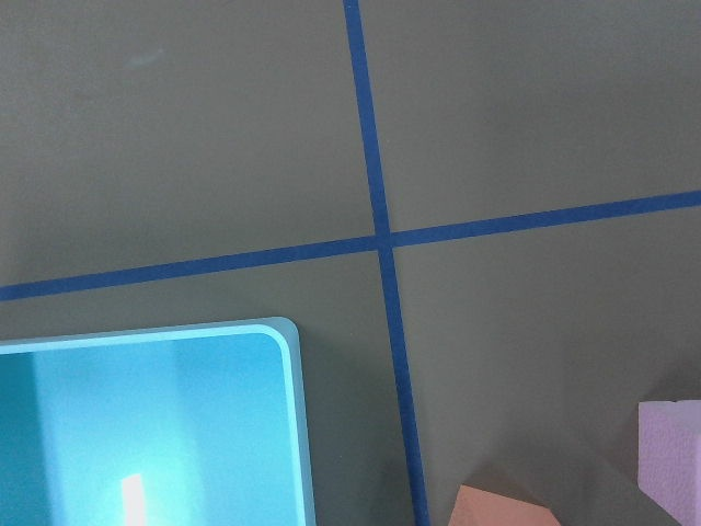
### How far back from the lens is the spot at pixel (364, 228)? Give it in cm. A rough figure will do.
34

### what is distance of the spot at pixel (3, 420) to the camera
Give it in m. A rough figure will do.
0.35

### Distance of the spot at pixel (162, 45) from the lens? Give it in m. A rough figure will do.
0.34

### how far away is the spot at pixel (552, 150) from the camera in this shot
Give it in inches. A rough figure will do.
13

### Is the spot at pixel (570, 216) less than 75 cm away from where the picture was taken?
yes

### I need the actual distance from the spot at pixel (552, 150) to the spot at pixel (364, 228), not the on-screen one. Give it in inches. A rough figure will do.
5

